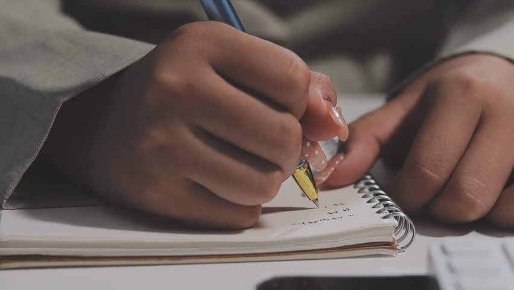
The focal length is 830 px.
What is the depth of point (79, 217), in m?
0.34
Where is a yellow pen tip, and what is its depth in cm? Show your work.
Position in the image: (306, 181)
Endpoints: (300, 166), (318, 206)
Size in the image = √((318 - 300)² + (206 - 166)²) = 44 px
True size ≈ 1.8 cm
Depth = focal length · true size / size in the image = 830 · 1.8 / 44 = 34.0 cm
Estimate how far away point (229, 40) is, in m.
0.32
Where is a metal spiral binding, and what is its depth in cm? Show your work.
Position in the image: (388, 208)
Endpoints: (362, 177), (412, 243)
Size in the image = √((412 - 362)² + (243 - 177)²) = 83 px
True size ≈ 3.5 cm
Depth = focal length · true size / size in the image = 830 · 3.5 / 83 = 35.0 cm
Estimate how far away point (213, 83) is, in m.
0.32
